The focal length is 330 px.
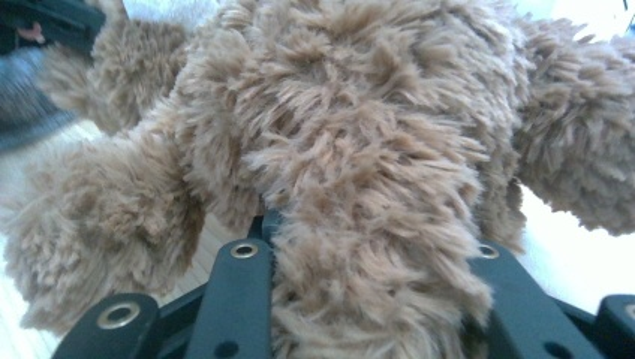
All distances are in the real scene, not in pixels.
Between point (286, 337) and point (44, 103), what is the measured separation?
32.6 cm

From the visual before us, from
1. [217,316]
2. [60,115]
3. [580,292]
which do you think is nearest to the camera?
[217,316]

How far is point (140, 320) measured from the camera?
2.41 inches

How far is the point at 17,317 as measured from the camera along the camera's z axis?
0.161m

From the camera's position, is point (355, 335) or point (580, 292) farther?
point (580, 292)

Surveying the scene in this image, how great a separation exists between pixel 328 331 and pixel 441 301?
0.022 meters

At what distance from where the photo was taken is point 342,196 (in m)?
0.072

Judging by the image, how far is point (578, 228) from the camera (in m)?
0.201

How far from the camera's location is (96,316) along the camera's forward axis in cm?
6.1

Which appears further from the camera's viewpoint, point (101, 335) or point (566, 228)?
point (566, 228)

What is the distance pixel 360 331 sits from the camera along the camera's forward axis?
0.061m

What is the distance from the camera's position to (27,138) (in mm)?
276

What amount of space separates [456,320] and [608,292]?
16.9cm

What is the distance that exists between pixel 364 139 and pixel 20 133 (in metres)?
0.329

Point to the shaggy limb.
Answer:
(360, 150)

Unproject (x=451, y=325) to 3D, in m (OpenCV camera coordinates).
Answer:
(0.025, 0.027, 0.061)

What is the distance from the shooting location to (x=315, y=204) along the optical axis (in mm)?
72

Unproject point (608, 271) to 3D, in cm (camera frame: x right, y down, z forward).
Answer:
(16.1, 5.0, 17.8)
